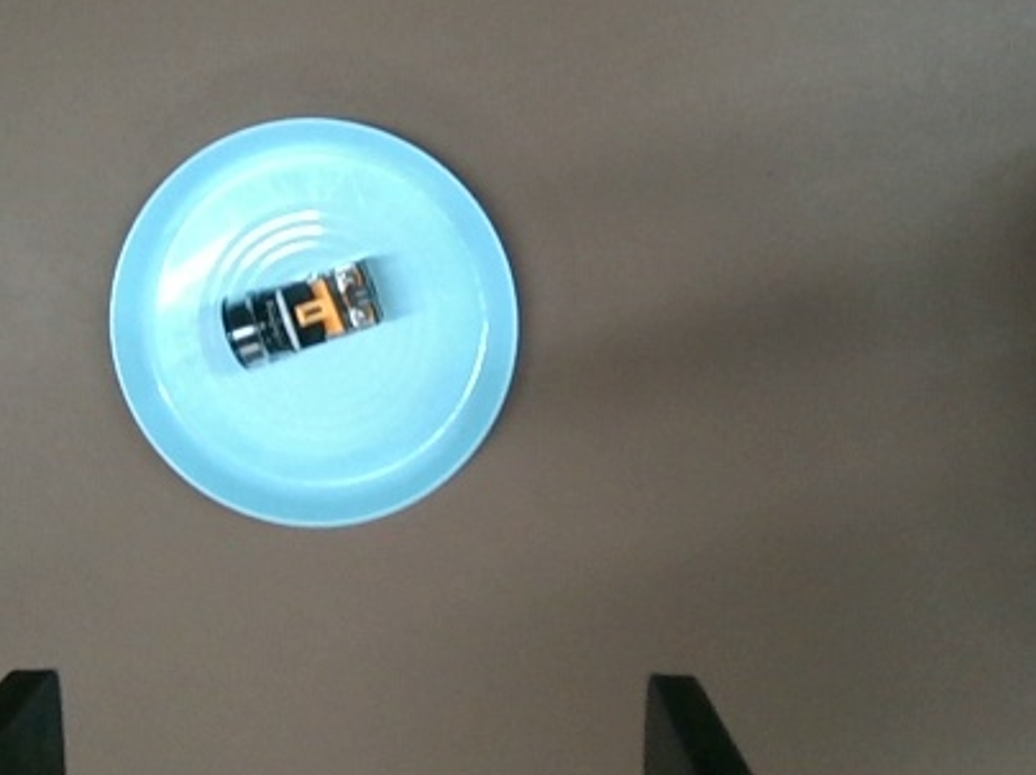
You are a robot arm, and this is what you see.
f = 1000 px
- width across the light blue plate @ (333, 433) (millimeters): 186
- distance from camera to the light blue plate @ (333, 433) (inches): 18.5
